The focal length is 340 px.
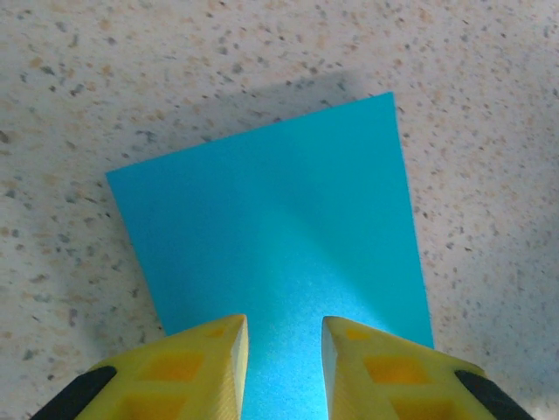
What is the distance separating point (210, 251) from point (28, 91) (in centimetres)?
6.7

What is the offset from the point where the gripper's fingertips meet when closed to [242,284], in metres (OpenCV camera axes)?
(-0.014, -0.009, 0.021)

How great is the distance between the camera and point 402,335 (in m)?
0.142

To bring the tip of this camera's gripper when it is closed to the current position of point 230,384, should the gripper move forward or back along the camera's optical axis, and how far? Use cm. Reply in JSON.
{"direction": "back", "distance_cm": 1.9}

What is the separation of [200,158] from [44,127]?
0.043 m

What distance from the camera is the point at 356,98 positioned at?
0.132 m

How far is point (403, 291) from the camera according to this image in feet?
0.466

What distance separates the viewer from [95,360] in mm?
99

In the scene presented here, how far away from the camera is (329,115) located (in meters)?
0.123

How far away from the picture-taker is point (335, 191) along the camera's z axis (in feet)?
0.413

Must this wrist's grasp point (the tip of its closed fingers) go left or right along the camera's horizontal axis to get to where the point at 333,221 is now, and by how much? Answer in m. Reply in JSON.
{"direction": "right", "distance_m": 0.019}

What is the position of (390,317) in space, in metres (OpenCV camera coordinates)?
(0.046, 0.044, 0.140)

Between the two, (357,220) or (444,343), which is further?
(444,343)

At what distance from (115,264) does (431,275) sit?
0.127 metres

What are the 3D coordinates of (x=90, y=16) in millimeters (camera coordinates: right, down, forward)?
(-54, -55, 96)

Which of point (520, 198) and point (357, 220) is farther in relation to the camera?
point (520, 198)

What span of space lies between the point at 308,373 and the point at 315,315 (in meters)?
0.022

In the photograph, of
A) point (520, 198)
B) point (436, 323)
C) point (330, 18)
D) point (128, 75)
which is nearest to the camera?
point (128, 75)

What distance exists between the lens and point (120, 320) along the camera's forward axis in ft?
0.331

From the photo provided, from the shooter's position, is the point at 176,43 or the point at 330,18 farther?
the point at 330,18

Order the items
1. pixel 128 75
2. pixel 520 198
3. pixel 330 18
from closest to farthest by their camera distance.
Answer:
pixel 128 75, pixel 330 18, pixel 520 198

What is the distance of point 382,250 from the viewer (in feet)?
0.450

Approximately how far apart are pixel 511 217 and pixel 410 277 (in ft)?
0.241

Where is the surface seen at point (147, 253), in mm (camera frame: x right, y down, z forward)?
(-39, 13, 101)

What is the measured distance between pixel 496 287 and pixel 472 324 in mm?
23

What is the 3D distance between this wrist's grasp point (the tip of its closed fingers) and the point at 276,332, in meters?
0.029

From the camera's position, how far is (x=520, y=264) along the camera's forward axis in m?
0.175
